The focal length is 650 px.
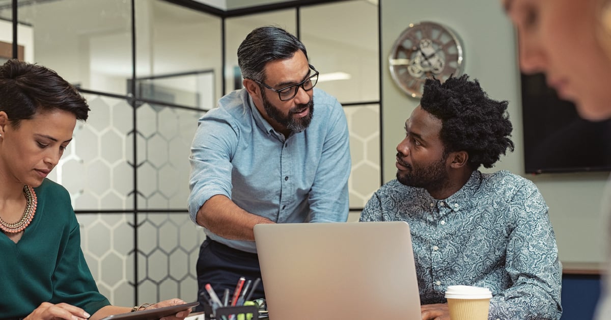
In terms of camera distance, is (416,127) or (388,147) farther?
(388,147)

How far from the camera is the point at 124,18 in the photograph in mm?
4090

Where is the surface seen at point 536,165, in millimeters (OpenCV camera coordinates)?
(1330, 34, 3752)

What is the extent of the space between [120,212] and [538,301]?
2.95 metres

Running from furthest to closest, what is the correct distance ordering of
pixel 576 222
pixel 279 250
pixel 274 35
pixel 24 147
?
pixel 576 222 → pixel 274 35 → pixel 24 147 → pixel 279 250

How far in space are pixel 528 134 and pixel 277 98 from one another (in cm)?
225

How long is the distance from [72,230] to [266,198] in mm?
603

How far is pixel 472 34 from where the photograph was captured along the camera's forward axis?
13.2 ft

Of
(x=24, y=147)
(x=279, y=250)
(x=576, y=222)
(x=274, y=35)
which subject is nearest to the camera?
(x=279, y=250)

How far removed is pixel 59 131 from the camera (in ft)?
5.49

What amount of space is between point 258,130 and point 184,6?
2705 millimetres

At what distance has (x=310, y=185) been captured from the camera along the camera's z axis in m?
2.12

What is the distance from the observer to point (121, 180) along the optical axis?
158 inches

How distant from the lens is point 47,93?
1647mm

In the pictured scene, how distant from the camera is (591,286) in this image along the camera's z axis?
113 inches

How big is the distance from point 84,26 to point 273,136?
2197mm

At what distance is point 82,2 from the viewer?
12.6ft

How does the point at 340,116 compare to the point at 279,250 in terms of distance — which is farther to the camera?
the point at 340,116

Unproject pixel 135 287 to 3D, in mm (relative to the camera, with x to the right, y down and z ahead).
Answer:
(-1060, 793, 4066)

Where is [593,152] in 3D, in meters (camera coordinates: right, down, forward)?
(1.58, -0.04, 3.58)

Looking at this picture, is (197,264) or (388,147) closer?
(197,264)

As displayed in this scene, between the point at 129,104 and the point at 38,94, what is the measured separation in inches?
97.6

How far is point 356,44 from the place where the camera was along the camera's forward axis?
4465mm
